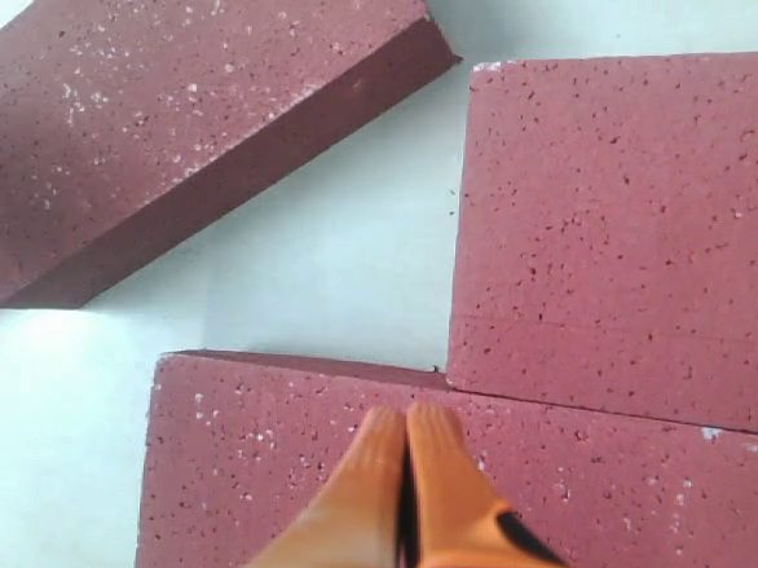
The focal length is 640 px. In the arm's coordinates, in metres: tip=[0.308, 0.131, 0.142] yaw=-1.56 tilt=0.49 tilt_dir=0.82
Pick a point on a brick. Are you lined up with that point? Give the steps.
Brick: pixel (256, 102)
Where the gripper would land: (514, 370)
Error right in the picture ≈ -0.106 m
Error up in the picture ≈ 0.098 m
Picture right, in the arm's axes = (cos(yaw), sin(yaw)) = (cos(-1.56), sin(-1.56)) = (0.011, -1.000)
Picture up, in the arm's axes = (-sin(yaw), cos(yaw)) = (1.000, 0.011)
Move = error right × picture right + error up × picture up = -0.106 × (0.011, -1.000) + 0.098 × (1.000, 0.011) = (0.097, 0.107) m
Goal = tip + move = (0.308, 0.131) + (0.097, 0.107) = (0.405, 0.238) m
Length of the move = √(0.097² + 0.107²) = 0.144 m
Lined up (within 0.02 m)? 0.144 ≥ 0.02, so no
